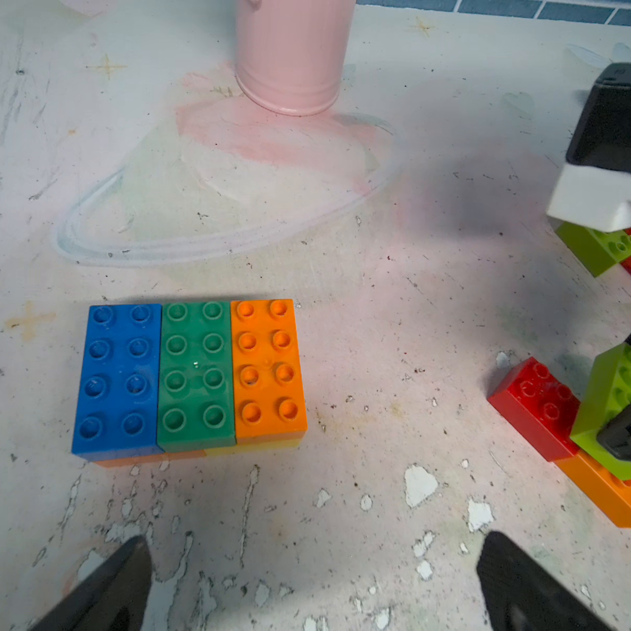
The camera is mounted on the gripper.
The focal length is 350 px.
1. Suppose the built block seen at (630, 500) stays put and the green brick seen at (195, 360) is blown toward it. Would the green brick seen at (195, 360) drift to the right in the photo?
yes
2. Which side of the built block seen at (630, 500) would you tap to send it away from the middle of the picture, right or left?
left
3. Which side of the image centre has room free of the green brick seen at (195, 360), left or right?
right
